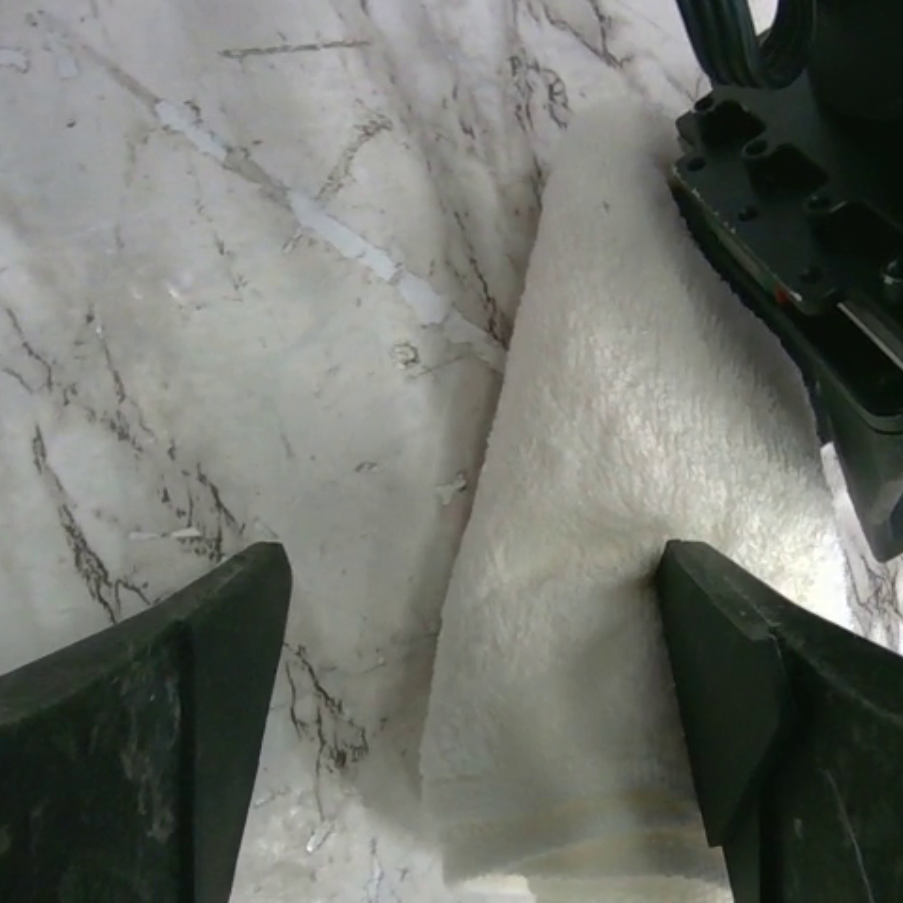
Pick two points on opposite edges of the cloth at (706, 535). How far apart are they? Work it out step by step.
True size ≈ 7.6 cm
Opposite edges: (478, 480), (844, 569)
Size in the image = √((844 − 478)² + (569 − 480)²) = 377 px
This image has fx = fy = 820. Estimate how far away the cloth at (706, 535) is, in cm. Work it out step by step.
Depth = focal length × true size ÷ size in the image = 820 × 7.6 ÷ 377 = 16.5 cm
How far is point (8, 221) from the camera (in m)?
0.135
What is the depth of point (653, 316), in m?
0.161
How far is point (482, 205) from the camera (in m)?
0.185
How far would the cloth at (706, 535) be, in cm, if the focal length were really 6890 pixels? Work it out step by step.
Depth = focal length × true size ÷ size in the image = 6890 × 7.6 ÷ 377 = 138.9 cm
